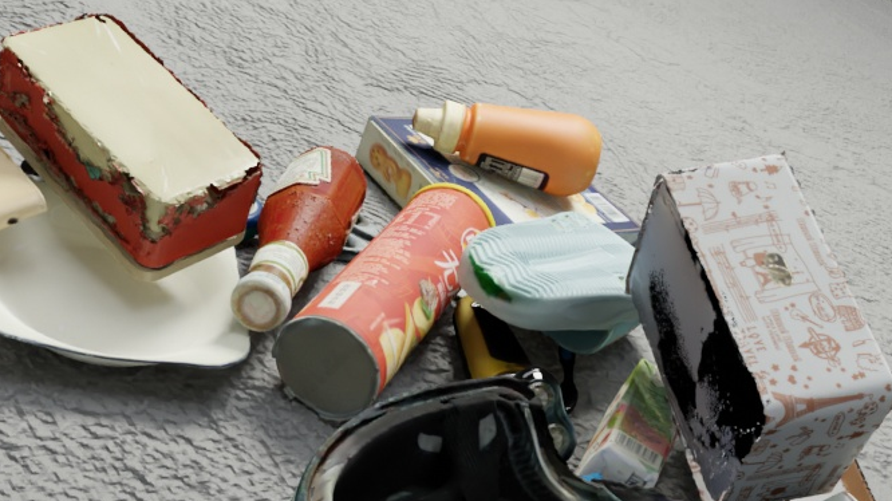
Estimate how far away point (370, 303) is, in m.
0.756
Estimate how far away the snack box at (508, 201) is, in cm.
101.7
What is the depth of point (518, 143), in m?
0.945
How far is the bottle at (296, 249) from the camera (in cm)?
79.1
